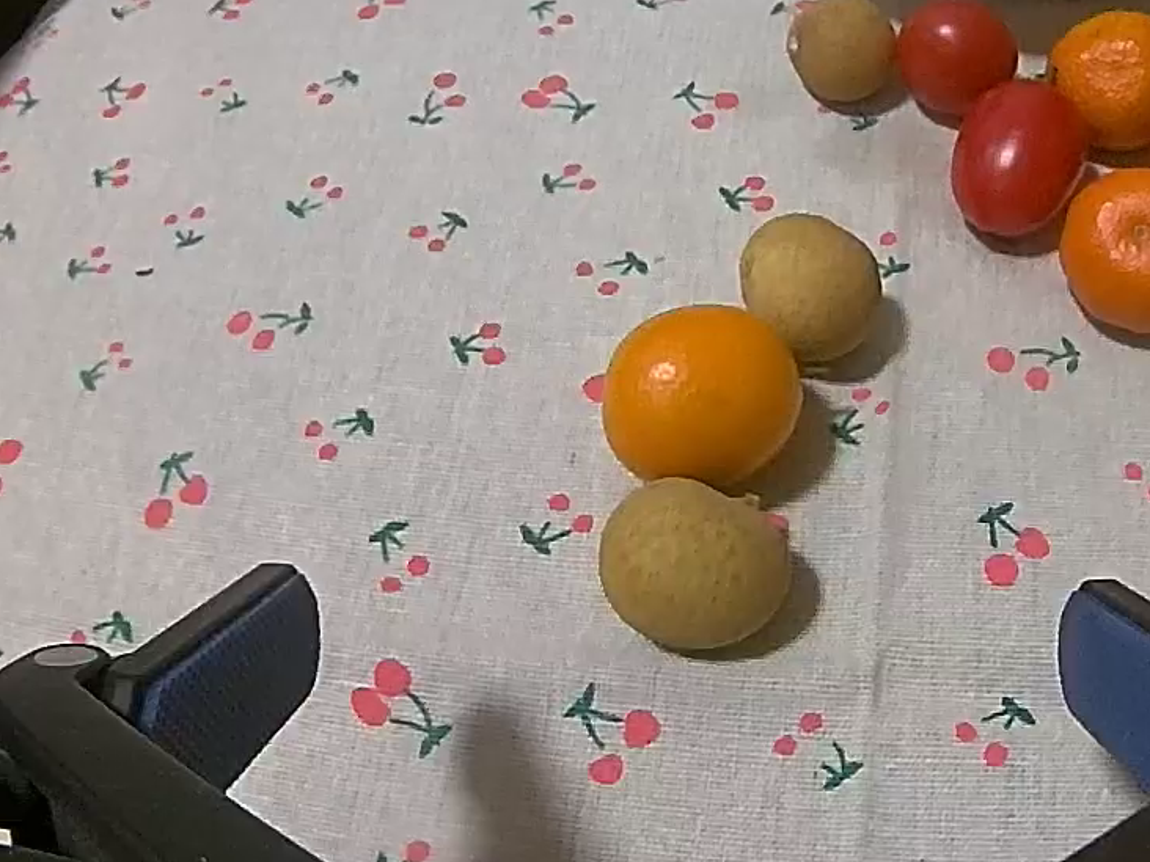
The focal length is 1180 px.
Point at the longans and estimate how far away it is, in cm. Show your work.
Pixel: (698, 567)
Edges: (601, 541), (789, 598)
Size in pixels = √((789 - 601)² + (598 - 541)²) = 196 px
Real size ≈ 3.2 cm
Distance = focal length · real size / size in pixels = 1180 · 3.2 / 196 = 19.3 cm
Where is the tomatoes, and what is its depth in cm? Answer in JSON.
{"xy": [1020, 159], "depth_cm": 24.0}
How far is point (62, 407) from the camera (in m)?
0.233
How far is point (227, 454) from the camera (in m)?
0.226
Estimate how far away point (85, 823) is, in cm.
7.2
